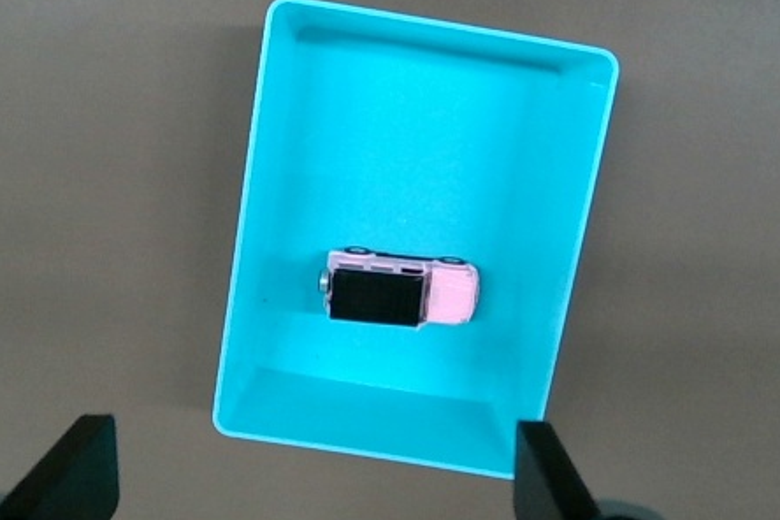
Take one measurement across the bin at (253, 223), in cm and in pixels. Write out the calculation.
Real span: about 24.0 cm
Opposite edges: (239, 213), (577, 265)
Apparent span = sqrt((577 - 239)^2 + (265 - 213)^2) = 342 px
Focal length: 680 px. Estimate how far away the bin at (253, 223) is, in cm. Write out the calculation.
Distance from the camera = focal length * real span / apparent span = 680 * 24.0 / 342 = 47.7 cm
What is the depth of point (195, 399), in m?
0.606
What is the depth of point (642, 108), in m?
0.561
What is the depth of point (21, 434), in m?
0.612
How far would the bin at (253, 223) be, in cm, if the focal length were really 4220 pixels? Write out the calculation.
Distance from the camera = focal length * real span / apparent span = 4220 * 24.0 / 342 = 296.1 cm
